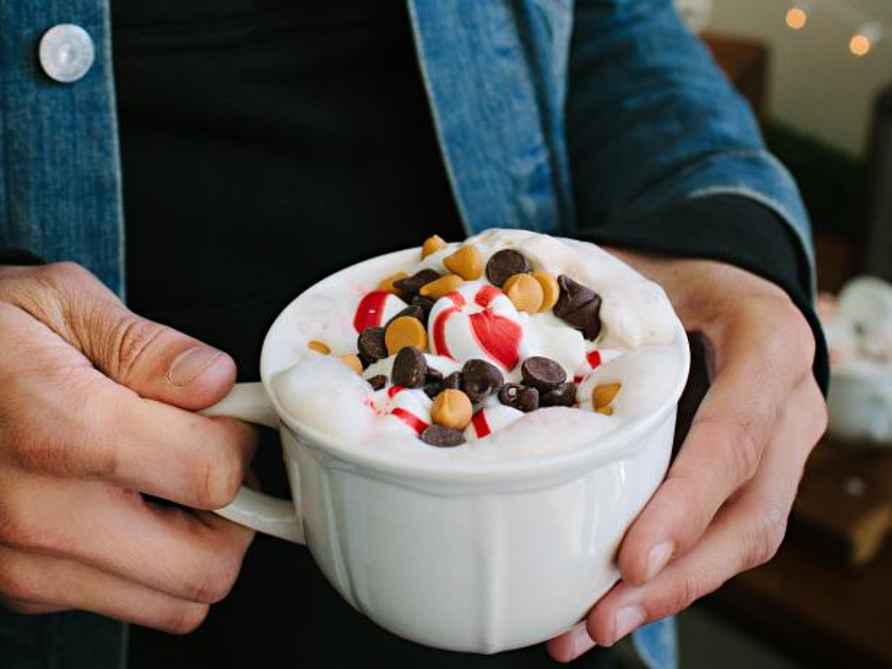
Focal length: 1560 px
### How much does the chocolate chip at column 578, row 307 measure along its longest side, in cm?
1.9

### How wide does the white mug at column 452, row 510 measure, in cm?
10.6

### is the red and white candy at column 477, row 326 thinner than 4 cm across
yes

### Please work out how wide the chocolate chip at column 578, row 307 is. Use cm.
1.2

